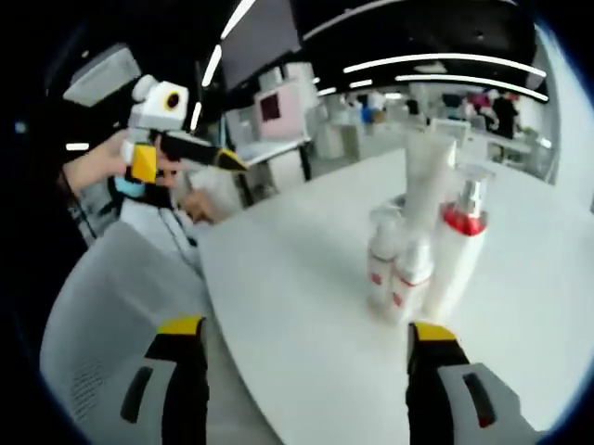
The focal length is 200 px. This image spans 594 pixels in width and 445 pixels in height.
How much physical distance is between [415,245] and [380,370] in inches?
5.05

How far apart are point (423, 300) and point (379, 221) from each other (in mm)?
113

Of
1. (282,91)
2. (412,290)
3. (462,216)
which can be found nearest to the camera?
(462,216)

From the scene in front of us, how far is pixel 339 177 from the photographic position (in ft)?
2.063

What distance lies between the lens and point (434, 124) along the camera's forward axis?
1184 mm

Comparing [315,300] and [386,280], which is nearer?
[386,280]

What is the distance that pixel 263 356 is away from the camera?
0.187 meters

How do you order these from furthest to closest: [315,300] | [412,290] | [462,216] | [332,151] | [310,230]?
1. [332,151]
2. [310,230]
3. [315,300]
4. [412,290]
5. [462,216]

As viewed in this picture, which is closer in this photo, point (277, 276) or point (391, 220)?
point (391, 220)

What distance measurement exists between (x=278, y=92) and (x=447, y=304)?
0.813 meters

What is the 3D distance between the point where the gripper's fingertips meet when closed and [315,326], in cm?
10.1

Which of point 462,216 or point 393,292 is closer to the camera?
point 462,216

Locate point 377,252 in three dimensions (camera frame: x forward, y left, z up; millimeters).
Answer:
(174, -63, -18)

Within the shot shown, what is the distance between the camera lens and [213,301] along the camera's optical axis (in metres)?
0.271

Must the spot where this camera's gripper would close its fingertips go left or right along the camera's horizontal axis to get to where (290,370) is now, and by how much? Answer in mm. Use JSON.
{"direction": "left", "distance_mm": 31}

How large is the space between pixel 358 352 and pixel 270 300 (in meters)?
0.138

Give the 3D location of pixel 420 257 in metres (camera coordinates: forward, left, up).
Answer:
(0.132, -0.085, -0.019)

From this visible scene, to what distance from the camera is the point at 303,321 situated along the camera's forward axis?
0.222 metres

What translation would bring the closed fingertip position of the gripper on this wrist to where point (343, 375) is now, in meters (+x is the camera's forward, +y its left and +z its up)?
(0.028, -0.023, -0.086)

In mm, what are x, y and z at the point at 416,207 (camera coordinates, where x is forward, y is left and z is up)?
(171, -105, 25)

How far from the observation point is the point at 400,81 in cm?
336.1

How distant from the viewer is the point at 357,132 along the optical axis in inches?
100.54

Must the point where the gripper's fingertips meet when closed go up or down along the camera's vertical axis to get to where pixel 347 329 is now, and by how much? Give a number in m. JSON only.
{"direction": "down", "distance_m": 0.054}

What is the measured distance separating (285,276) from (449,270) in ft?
0.735

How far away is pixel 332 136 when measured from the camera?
10.489 feet

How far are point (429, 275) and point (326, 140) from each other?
11.707 ft

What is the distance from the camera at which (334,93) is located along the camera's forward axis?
13.654 feet
